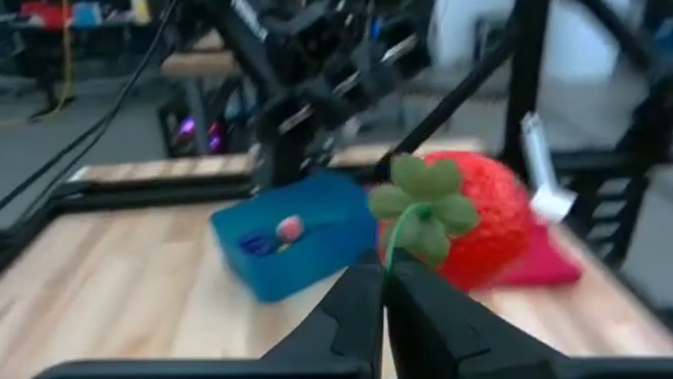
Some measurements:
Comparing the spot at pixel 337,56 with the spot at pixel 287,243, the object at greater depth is the spot at pixel 287,243.
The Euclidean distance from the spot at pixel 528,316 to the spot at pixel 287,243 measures 0.289 meters.
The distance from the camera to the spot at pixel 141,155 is 3.024 meters.
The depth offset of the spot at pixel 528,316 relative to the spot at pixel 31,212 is -0.203 meters.
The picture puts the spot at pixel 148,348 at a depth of 0.445 meters.
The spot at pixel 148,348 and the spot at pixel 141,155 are 2.837 meters apart.
